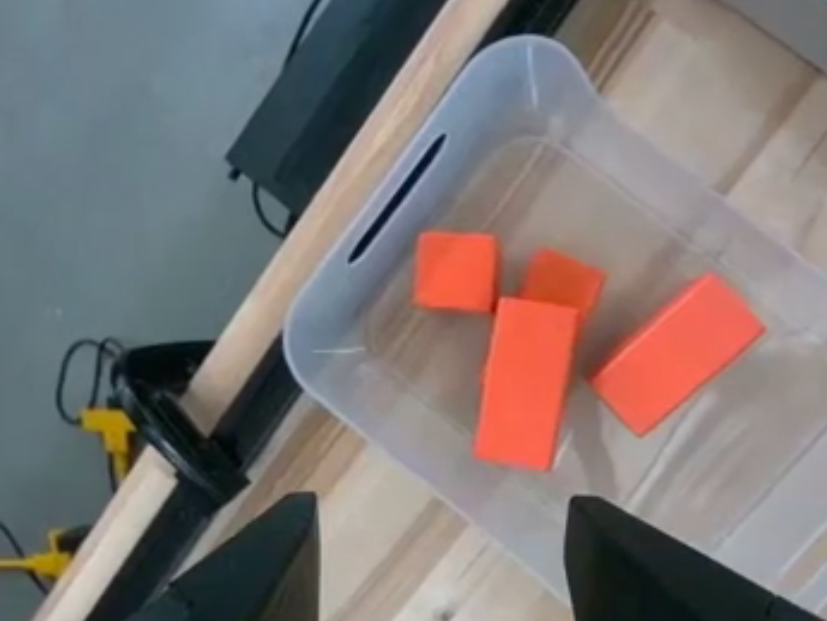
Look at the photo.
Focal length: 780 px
Prompt: To push the red-orange block at x=705, y=329 off the farther of the photo's left and right edges, which side of it do I poke, right or left?
Response: right

Prompt: To tow the red-orange block at x=705, y=329 closer to the centre of the photo, which side of it should the rope be tied to, right or left?
Response: left

